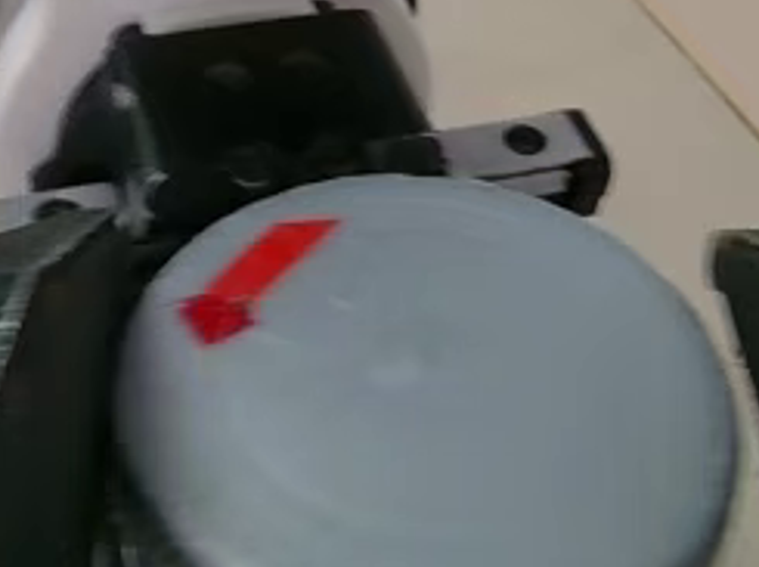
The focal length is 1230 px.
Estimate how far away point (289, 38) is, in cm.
15.3
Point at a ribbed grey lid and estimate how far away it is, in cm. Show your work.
Location: (432, 500)
Opposite edges: (125, 453), (735, 453)
Size in pixels = 735 - 125 = 610 px
Physical size: about 4.3 cm
Distance from the camera = focal length * physical size / size in pixels = 1230 * 4.3 / 610 = 8.7 cm
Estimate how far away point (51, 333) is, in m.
0.080
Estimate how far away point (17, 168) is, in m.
0.169
